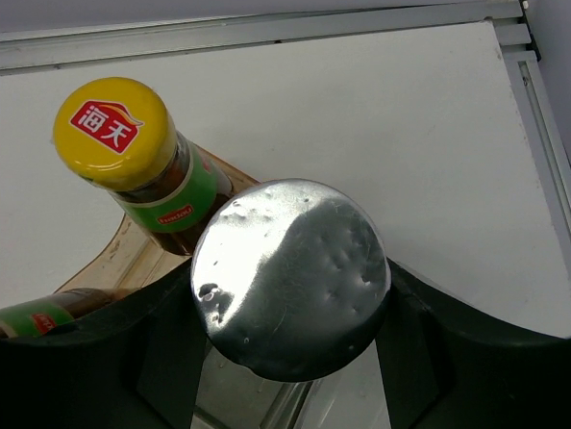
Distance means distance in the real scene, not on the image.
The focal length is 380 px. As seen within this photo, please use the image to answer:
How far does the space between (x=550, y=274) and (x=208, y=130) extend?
0.960 feet

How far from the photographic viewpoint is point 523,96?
1.106 feet

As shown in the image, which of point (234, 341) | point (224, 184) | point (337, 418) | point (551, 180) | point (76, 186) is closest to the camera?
point (234, 341)

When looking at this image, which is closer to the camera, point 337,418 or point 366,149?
point 337,418

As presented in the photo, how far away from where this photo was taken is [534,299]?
0.284m

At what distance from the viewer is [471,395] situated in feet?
0.200

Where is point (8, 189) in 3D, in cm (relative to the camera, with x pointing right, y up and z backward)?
(-21.9, 1.9, -29.7)

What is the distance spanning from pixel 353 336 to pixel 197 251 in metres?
0.049

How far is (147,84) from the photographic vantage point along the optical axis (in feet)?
1.044

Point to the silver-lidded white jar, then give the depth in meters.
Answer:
(291, 276), 0.103 meters

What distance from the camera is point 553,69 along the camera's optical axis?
34.8 centimetres

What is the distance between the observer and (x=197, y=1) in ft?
1.061

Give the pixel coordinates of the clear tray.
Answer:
(115, 257)

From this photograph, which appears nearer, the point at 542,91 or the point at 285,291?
the point at 285,291

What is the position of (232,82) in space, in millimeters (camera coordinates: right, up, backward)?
(-45, 112, -319)

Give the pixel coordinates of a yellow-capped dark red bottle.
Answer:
[130, 150]

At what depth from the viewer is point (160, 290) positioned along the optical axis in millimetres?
103

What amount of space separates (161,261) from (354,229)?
214 millimetres

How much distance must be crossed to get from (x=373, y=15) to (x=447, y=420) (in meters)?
0.363

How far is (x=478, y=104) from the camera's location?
0.317 m
